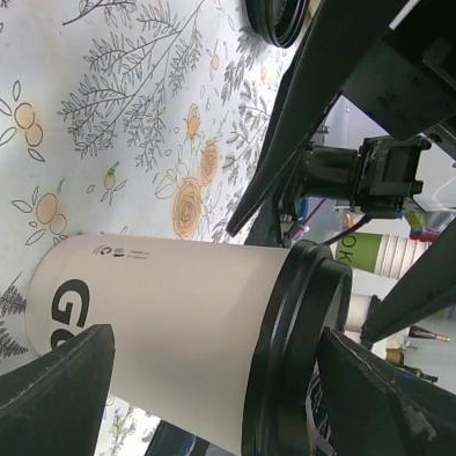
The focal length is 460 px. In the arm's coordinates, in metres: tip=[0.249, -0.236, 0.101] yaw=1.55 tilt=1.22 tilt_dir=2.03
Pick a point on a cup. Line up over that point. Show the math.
Cup: pixel (213, 321)
Going straight down, the gripper lands at: (166, 326)
Offset right in the picture: about -0.001 m
Offset up in the picture: about 0.007 m
Picture right, in the arm's axes = (cos(yaw), sin(yaw)) = (cos(1.55), sin(1.55)) = (0.021, 1.000)
Picture up, in the arm's axes = (-sin(yaw), cos(yaw)) = (-1.000, 0.021)
Move = offset right * picture right + offset up * picture up = -0.001 * (0.021, 1.000) + 0.007 * (-1.000, 0.021) = (-0.007, -0.001) m
New position = tip + move = (0.249, -0.236) + (-0.007, -0.001) = (0.242, -0.237) m
Length of the move = sqrt((-0.007)^2 + (-0.001)^2) = 0.007 m
Lined up before the move (within 0.02 m)? 0.007 < 0.02, so yes
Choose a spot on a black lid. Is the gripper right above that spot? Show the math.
Black lid: pixel (309, 300)
Going straight down, the gripper lands at: (166, 326)
Offset right in the picture: about 0.010 m
Offset up in the picture: about 0.014 m
Picture right, in the arm's axes = (cos(yaw), sin(yaw)) = (cos(1.55), sin(1.55)) = (0.021, 1.000)
Picture up, in the arm's axes = (-sin(yaw), cos(yaw)) = (-1.000, 0.021)
Move = offset right * picture right + offset up * picture up = 0.010 * (0.021, 1.000) + 0.014 * (-1.000, 0.021) = (-0.014, 0.010) m
New position = tip + move = (0.249, -0.236) + (-0.014, 0.010) = (0.235, -0.226) m
Length of the move = sqrt((-0.014)^2 + 0.010^2) = 0.017 m
Lined up (within 0.02 m)? 0.017 < 0.02, so yes
